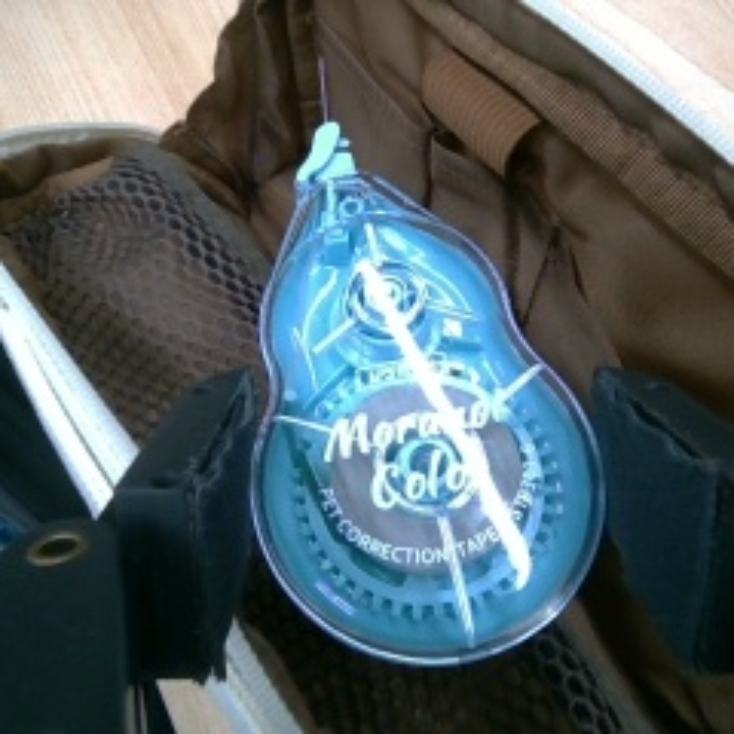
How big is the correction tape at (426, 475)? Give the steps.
Real size ≈ 5.8 cm
Edge pixels: (428, 215), (428, 662)
Size in pixels = 662 - 215 = 447 px
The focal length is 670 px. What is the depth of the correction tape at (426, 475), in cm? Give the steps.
Depth = focal length · real size / size in pixels = 670 · 5.8 / 447 = 8.7 cm
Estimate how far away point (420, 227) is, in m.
0.09
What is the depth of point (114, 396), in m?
0.14
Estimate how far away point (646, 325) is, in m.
0.13
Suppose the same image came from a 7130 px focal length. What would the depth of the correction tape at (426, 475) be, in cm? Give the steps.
Depth = focal length · real size / size in pixels = 7130 · 5.8 / 447 = 92.5 cm
